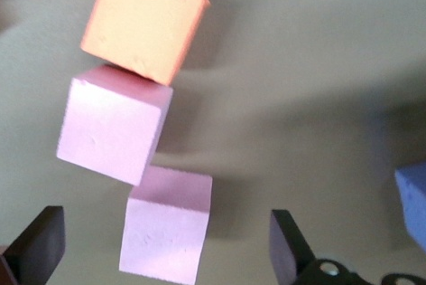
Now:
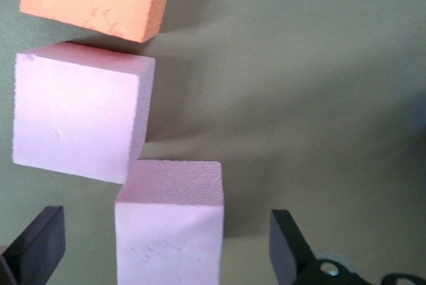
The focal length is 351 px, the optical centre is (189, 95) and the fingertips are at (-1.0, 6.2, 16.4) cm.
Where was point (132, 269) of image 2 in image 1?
[132, 250]
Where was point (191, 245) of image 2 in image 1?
[180, 239]
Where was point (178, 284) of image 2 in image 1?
[166, 267]
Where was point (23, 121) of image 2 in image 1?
[69, 128]
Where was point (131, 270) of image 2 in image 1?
[131, 251]
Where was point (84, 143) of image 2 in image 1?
[112, 151]
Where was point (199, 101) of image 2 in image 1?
[203, 127]
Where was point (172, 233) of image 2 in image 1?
[167, 227]
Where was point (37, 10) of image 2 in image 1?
[94, 51]
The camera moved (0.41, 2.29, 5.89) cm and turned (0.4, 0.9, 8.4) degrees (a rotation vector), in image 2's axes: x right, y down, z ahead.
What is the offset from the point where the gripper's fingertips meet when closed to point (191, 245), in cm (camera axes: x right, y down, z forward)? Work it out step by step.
Same point in image 1: (180, 239)
Lens distortion: small
With the camera's turn undone = (180, 239) rotated by (-0.4, -0.9, -8.4) degrees = (196, 242)
Parallax in x = 196 − 191 = 5 px, too small to triangulate
Depth by eye ≈ 19.2 cm
Right of the camera = (x − centre x) × depth ÷ focal length = (191 − 189) × 19.2 ÷ 351 = 0.1 cm
Down from the camera = (y − centre y) × depth ÷ focal length = (245 − 95) × 19.2 ÷ 351 = 8.2 cm
Offset = (right, down, depth) − fingertips = (0.1, 8.2, 19.2) − (-1.0, 6.2, 16.4) = (1.1, 2.0, 2.8) cm
Would closing now pinch that exact spot? no
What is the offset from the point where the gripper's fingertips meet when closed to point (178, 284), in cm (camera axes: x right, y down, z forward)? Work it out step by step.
Same point in image 1: (166, 267)
Lens distortion: small
With the camera's turn undone = (166, 267) rotated by (-0.4, -0.9, -8.4) degrees = (186, 272)
Parallax in y = 272 − 284 = -12 px
Pixels from centre = 272 − 95 = 177 px
Depth = (focal length × move down − pixels from centre × move ahead) ÷ parallax = (351 × 2.29 − 177 × 5.89) ÷ (-12) = (803.79 − 1042.53) ÷ (-12) = -238.74 ÷ (-12) = 19.9 cm
Right of the camera = (x − centre x) × depth ÷ focal length = (178 − 189) × 19.9 ÷ 351 = -0.6 cm
Down from the camera = (y − centre y) × depth ÷ focal length = (284 − 95) × 19.9 ÷ 351 = 10.7 cm
Offset = (right, down, depth) − fingertips = (-0.6, 10.7, 19.9) − (-1.0, 6.2, 16.4) = (0.4, 4.5, 3.5) cm
Would closing now pinch that exact spot? no
